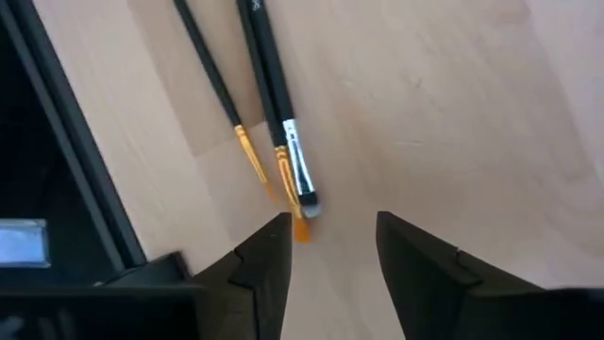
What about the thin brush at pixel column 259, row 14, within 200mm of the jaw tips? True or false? True
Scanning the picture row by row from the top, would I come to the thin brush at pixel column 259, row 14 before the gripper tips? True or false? True
